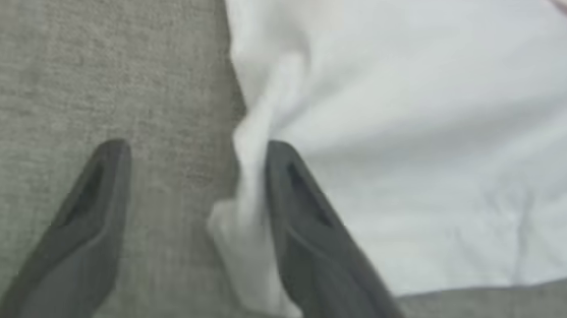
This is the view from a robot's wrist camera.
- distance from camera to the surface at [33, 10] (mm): 111
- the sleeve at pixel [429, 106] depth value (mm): 125
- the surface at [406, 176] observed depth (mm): 130
